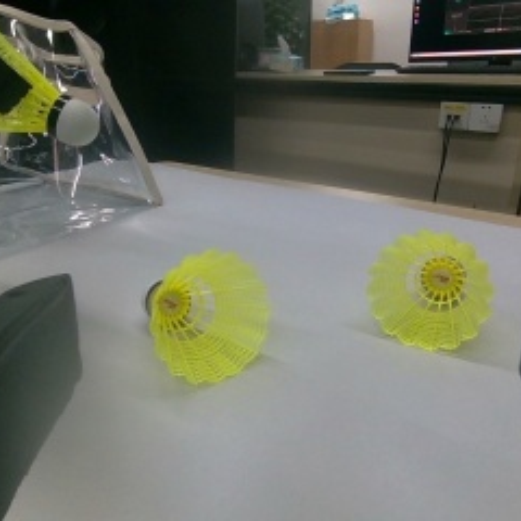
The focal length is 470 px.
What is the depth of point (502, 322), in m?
0.28
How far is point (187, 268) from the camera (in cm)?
24.3
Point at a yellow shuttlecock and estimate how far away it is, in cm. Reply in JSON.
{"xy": [428, 289], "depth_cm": 26.0}
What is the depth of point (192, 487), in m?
0.18
